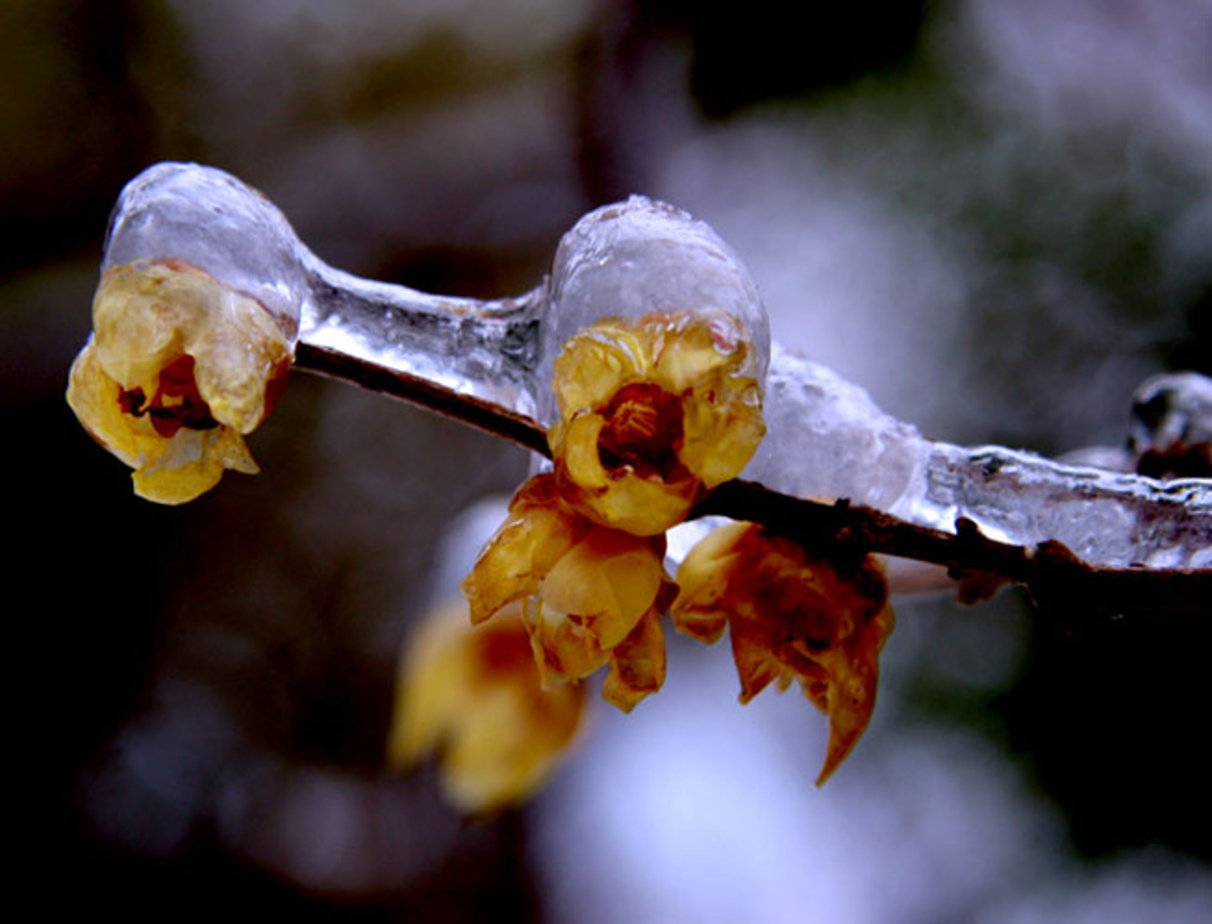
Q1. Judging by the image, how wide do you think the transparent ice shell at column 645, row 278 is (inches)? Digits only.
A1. 0.6

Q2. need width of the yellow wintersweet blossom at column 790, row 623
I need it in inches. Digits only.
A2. 0.7

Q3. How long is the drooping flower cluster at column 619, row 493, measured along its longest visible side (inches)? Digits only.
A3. 1.1

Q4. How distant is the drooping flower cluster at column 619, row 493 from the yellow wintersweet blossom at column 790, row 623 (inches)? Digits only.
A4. 0.9

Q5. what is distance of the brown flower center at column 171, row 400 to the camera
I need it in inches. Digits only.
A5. 5.0

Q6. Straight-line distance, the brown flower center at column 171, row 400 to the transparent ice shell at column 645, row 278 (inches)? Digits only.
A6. 1.4

